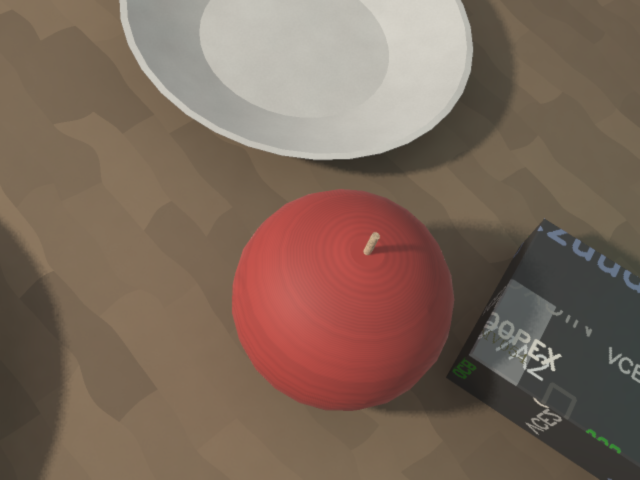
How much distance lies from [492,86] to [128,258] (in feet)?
0.658

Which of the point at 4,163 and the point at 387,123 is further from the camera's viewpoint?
the point at 387,123

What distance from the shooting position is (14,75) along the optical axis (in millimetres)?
334

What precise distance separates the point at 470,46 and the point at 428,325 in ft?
0.564

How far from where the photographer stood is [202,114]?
1.041 feet

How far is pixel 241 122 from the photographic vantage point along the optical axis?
32.8 cm

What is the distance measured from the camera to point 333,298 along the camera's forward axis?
236 mm

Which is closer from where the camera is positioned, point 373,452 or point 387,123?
point 373,452

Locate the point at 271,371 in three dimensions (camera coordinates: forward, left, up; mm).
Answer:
(252, 16, -43)

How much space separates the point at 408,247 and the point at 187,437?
105 mm

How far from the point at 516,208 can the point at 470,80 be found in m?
0.075

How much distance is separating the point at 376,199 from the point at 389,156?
0.096 m

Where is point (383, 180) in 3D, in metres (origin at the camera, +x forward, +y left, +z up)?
(0.346, -0.028, 0.027)

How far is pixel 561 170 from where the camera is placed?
37.0 centimetres

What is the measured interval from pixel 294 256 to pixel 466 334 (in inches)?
4.17

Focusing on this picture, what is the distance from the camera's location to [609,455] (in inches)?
11.03

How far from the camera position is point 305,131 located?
1.109ft

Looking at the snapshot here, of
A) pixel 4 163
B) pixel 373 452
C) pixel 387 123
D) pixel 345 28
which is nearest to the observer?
pixel 373 452

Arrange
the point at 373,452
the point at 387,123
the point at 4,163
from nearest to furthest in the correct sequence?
the point at 373,452
the point at 4,163
the point at 387,123

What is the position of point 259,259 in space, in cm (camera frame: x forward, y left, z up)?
(25.0, 2.0, -0.6)

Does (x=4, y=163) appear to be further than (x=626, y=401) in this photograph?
Yes

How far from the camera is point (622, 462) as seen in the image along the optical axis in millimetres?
279

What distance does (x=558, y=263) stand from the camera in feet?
1.016
